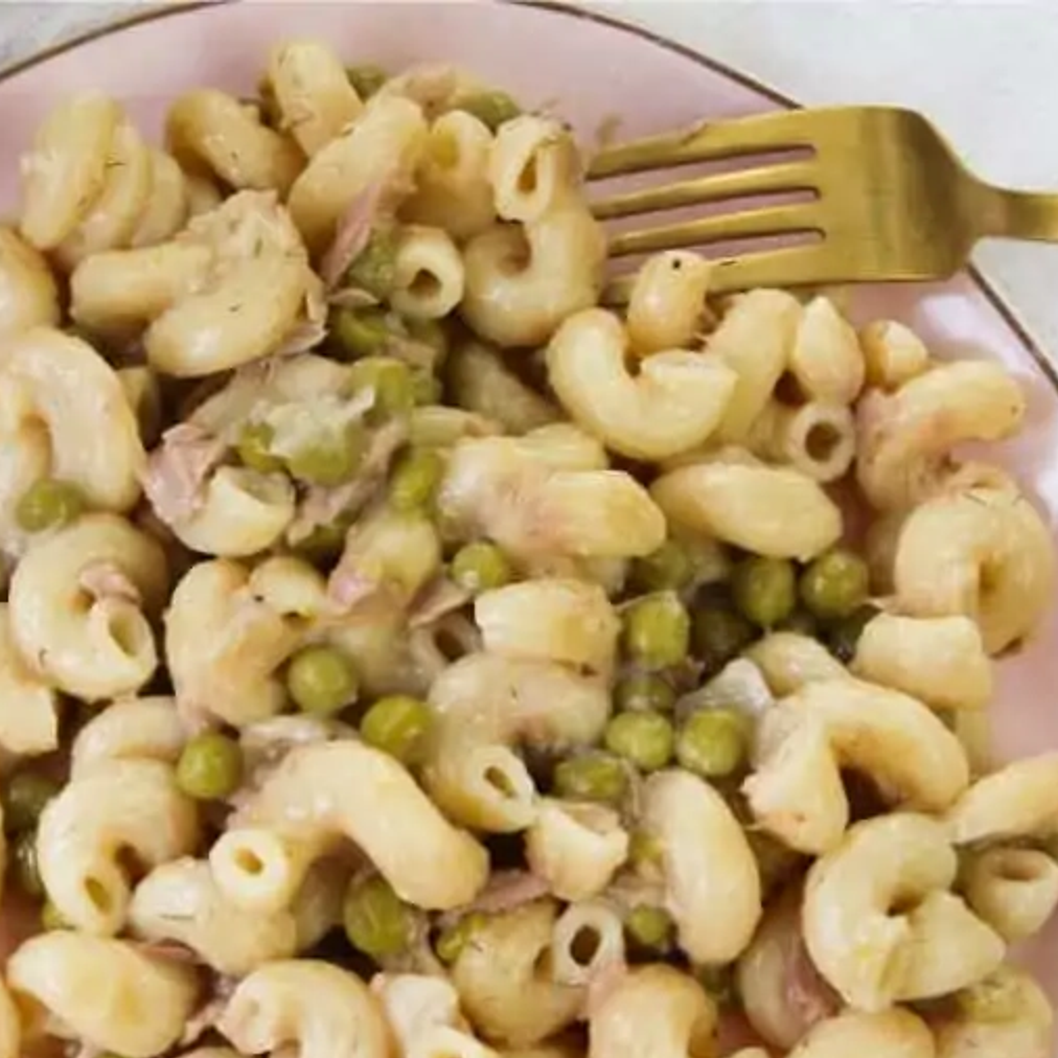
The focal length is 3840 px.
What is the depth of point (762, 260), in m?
0.608
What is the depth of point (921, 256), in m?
0.608
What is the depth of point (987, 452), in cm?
60.4
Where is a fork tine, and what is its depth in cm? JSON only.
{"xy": [705, 143], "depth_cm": 61.3}
